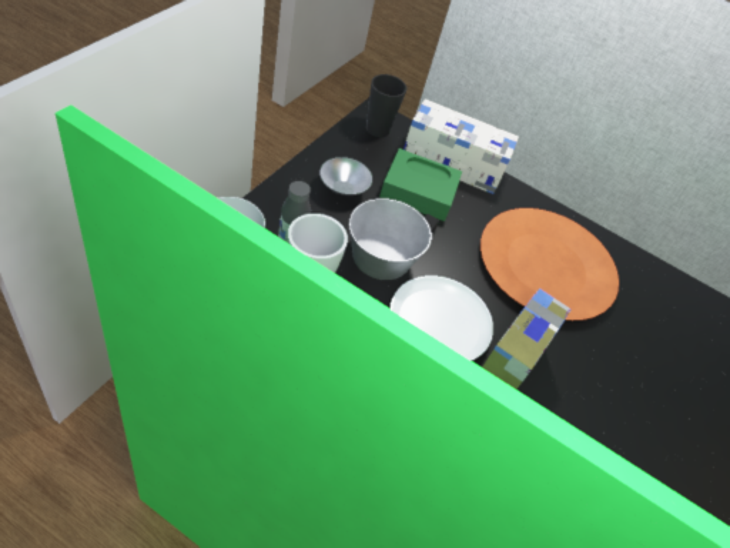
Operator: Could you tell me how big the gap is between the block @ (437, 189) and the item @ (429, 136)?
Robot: 0.020 m
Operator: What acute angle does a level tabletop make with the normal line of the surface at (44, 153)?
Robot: 0 deg
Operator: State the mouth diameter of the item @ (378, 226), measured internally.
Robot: 0.127 m
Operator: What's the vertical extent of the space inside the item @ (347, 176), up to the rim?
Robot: 0.030 m
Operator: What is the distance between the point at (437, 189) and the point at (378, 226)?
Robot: 0.136 m
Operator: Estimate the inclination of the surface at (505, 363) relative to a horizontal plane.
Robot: 90 deg
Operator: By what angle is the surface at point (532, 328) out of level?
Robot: 0 deg
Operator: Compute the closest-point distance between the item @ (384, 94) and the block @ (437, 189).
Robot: 0.072 m
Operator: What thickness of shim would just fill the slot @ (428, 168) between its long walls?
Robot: 0.040 m
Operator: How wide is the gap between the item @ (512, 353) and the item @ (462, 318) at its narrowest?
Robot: 0.012 m
